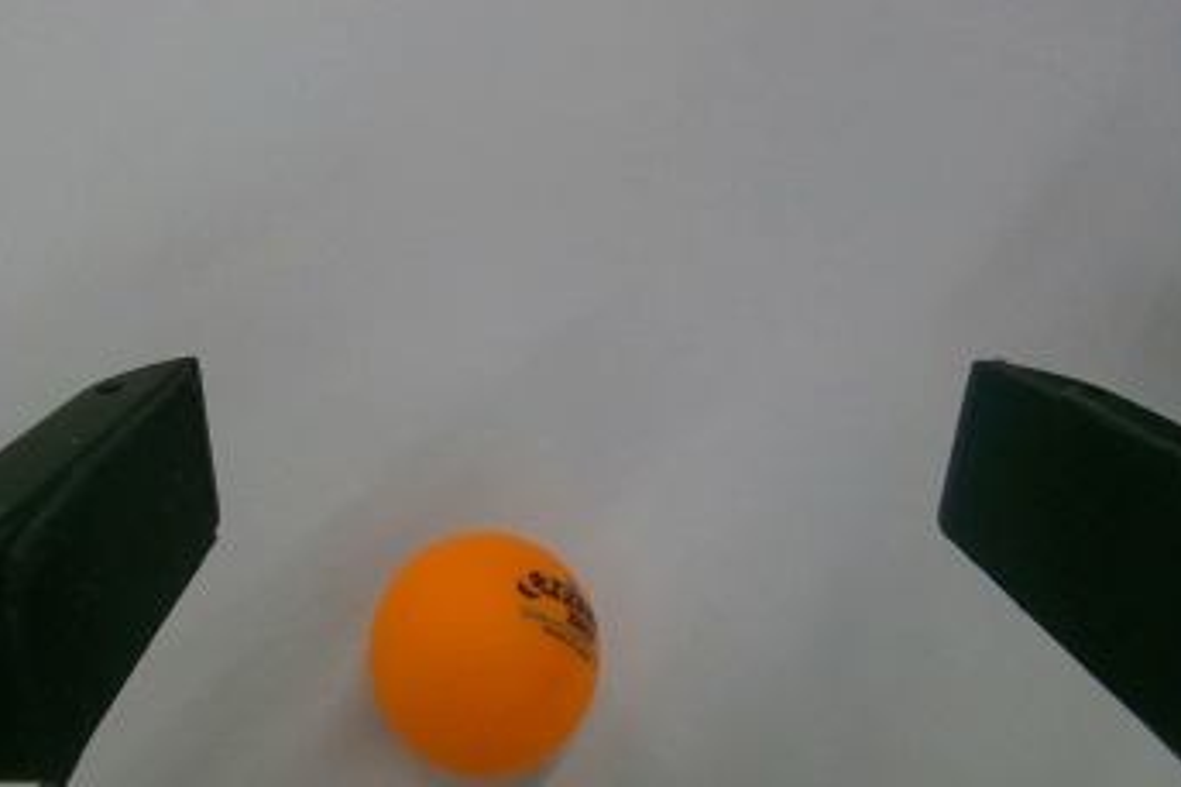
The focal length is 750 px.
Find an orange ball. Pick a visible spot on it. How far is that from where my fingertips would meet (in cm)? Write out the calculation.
Where the fingertips would meet: at (564, 388), depth ~ 11.2 cm
Orange ball: at (485, 651), depth ~ 11.7 cm
Ahead = object depth - fingertip depth = 11.7 - 11.2 = 0.5 cm
Right of the fingertips ~ -1.2 cm
Down from the fingertips ~ 4.1 cm
Distance = sqrt(ahead**2 + right**2 + down**2) = sqrt(0.5**2 + (-1.2)**2 + 4.1**2) = 4.3 cm
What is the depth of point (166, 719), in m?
0.138
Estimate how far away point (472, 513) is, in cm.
16.6
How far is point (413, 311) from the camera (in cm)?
18.9
